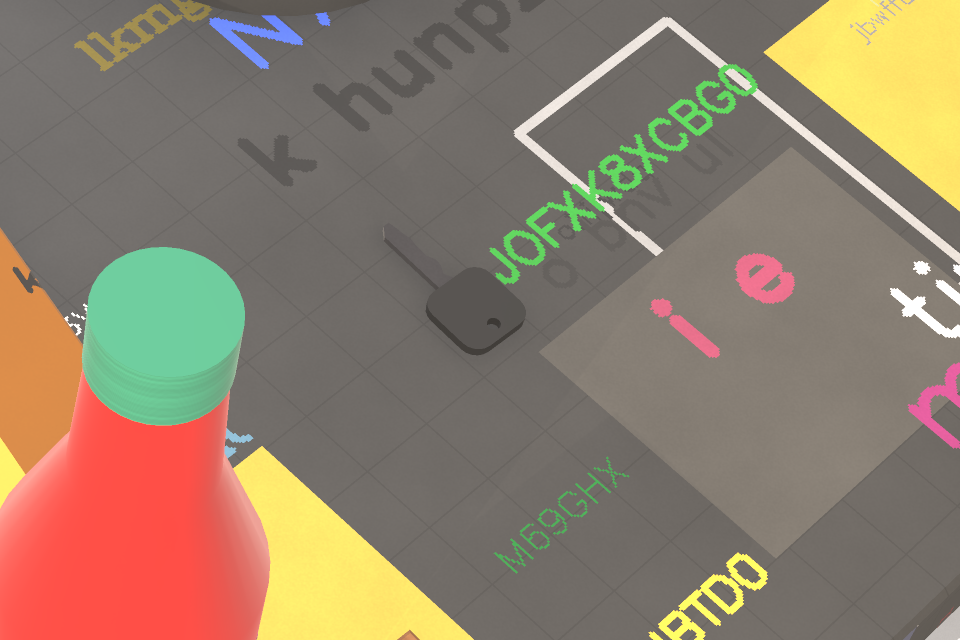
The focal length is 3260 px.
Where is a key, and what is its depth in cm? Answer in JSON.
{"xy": [462, 299], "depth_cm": 91.5}
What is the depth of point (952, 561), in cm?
89.6
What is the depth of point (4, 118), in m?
0.929
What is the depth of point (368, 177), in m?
0.938
